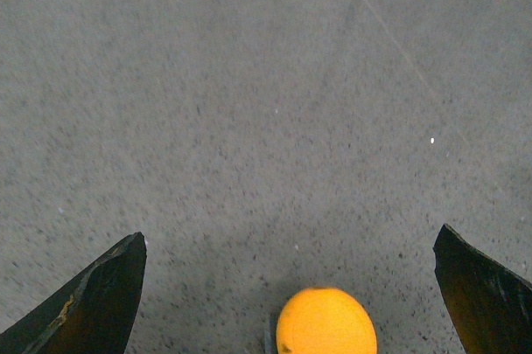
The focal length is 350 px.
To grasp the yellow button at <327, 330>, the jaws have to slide right.
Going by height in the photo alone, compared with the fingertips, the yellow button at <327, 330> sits lower.
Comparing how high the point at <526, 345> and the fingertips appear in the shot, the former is lower.
